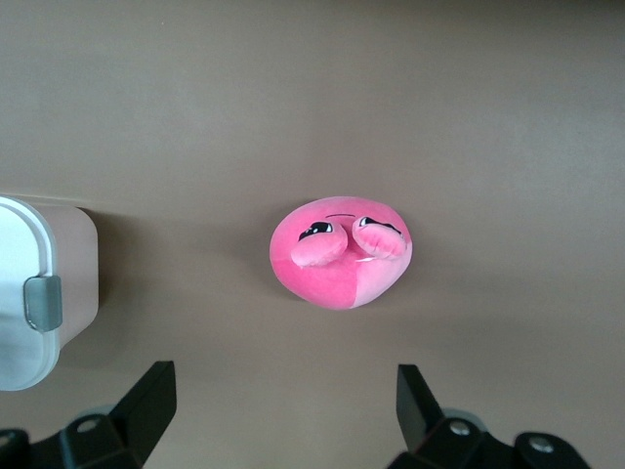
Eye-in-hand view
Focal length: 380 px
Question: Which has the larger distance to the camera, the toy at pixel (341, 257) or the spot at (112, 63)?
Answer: spot at (112, 63)

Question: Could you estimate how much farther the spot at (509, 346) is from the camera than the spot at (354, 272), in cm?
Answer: 16.8

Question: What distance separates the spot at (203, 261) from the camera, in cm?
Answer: 58.1

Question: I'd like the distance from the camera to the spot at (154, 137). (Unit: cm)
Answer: 55.2

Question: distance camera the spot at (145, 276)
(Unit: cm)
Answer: 58.6

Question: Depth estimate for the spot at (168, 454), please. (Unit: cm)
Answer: 63.5

